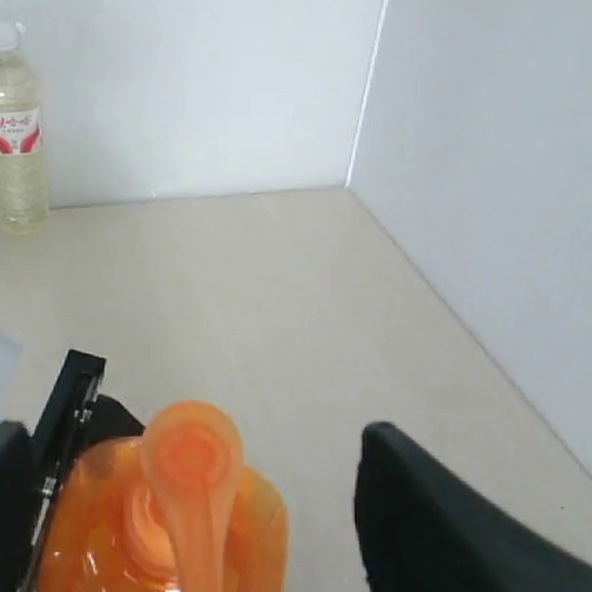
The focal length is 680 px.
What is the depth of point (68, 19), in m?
0.711
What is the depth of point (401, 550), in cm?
9.9
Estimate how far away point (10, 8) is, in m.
0.691
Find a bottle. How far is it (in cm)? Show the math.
Position in the image: (8, 101)
Edge pixels: (1, 21), (20, 234)
Apparent span = sqrt((20 - 1)**2 + (234 - 21)**2) = 214 px
Real span ~ 23.6 cm
Depth = focal length * real span / apparent span = 680 * 23.6 / 214 = 75.0 cm
